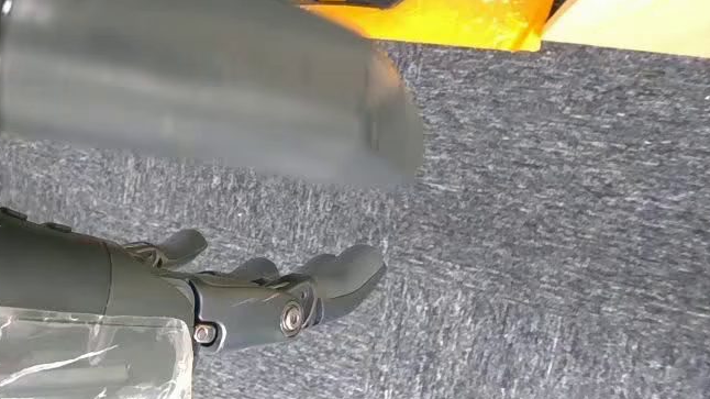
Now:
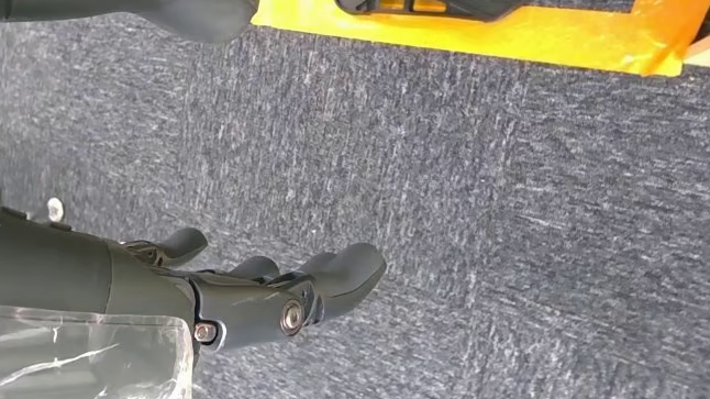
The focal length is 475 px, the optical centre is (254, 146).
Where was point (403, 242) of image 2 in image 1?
[323, 216]
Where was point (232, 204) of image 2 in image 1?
[160, 196]
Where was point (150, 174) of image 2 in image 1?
[76, 172]
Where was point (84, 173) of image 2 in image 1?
[6, 177]
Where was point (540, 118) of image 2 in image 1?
[433, 93]
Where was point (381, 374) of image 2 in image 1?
[310, 343]
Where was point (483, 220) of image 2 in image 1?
[391, 189]
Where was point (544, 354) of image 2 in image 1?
[449, 305]
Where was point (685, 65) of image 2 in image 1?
[542, 41]
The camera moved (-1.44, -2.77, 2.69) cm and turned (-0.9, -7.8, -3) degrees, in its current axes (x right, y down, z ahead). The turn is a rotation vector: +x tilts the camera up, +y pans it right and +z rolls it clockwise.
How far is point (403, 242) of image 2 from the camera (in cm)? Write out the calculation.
Match in image 1: (323, 216)
Lens distortion: small
With the camera's turn undone = (323, 216) rotated by (0.9, 7.8, 3) degrees = (387, 216)
Disparity in y = 216 - 242 = -26 px
Pixels from centre = 216 - 146 = 70 px
Depth = (focal length * move down - pixels from centre * move ahead) / disparity = (475 * (-2.77) - 70 * 2.69) / (-26) = (-1315.75 - 188.3) / (-26) = -1504.05 / (-26) = 57.8 cm
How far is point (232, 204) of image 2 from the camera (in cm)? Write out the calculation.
Match in image 1: (160, 196)
Lens distortion: small
With the camera's turn undone = (160, 196) rotated by (0.9, 7.8, 3) degrees = (224, 184)
Disparity in y = 184 - 204 = -20 px
Pixels from centre = 184 - 146 = 38 px
Depth = (focal length * move down - pixels from centre * move ahead) / disparity = (475 * (-2.77) - 38 * 2.69) / (-20) = (-1315.75 - 102.22) / (-20) = -1417.97 / (-20) = 70.9 cm
